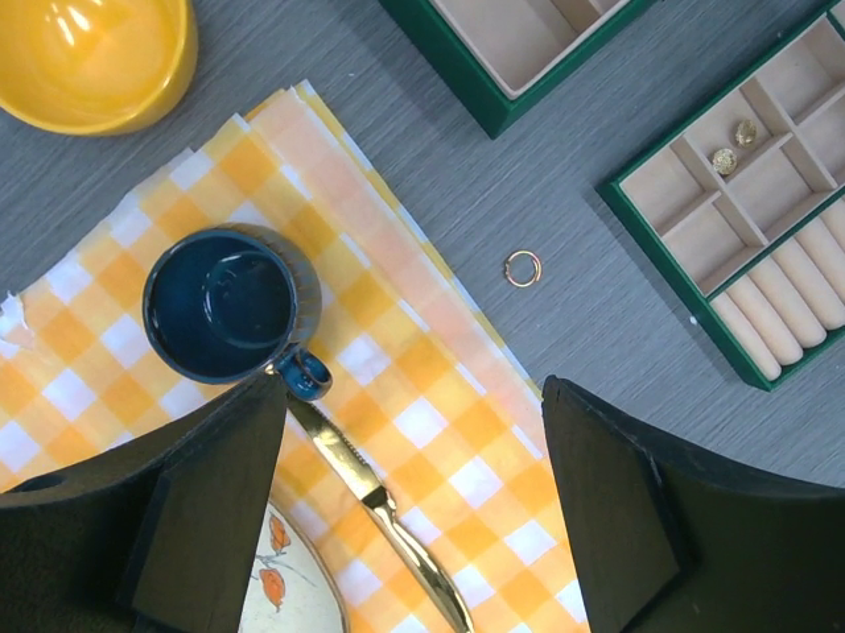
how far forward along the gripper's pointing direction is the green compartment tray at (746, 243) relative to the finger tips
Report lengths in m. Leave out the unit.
0.145
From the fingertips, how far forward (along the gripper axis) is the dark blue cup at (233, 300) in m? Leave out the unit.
0.126
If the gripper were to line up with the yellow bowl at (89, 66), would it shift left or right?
left
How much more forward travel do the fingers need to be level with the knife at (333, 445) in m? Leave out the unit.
0.063
